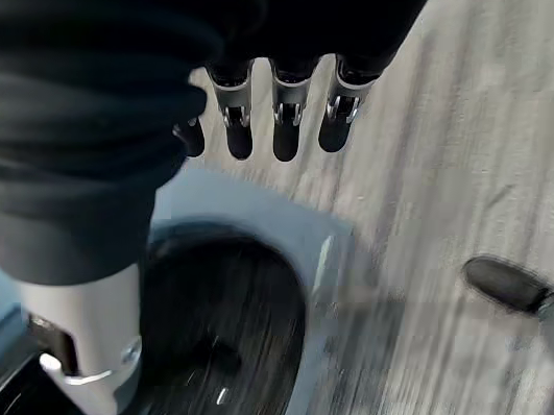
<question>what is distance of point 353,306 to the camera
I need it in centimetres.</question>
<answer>It's 65.8 centimetres away.</answer>
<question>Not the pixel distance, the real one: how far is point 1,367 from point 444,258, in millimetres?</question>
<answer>About 657 millimetres, straight-line.</answer>
